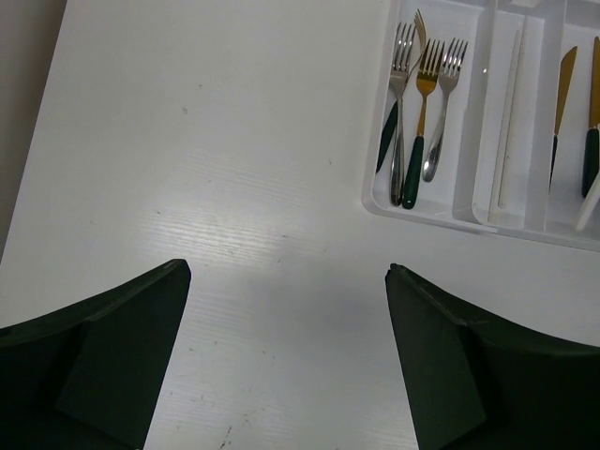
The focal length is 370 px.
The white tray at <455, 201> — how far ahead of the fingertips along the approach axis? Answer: about 203 mm
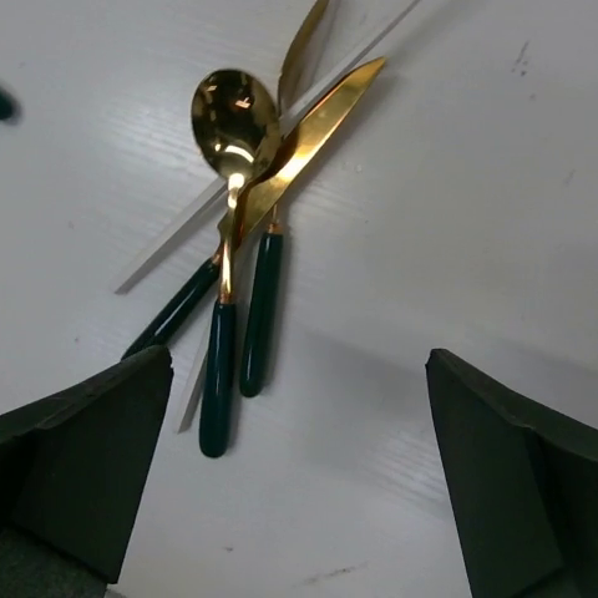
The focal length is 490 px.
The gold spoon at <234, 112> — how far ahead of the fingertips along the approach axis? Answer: about 106 mm
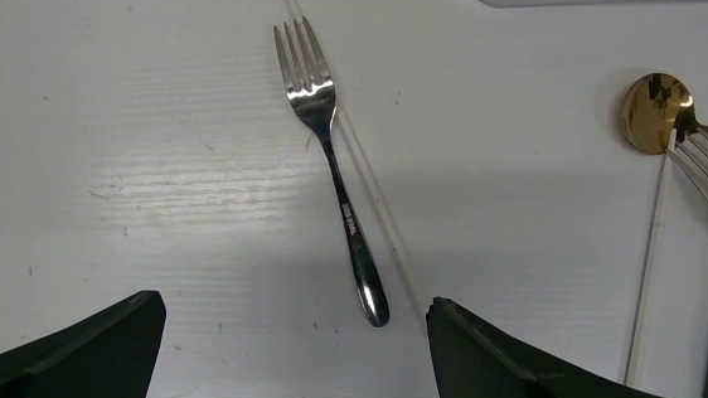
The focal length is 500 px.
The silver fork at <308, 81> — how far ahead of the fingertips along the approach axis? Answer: about 149 mm
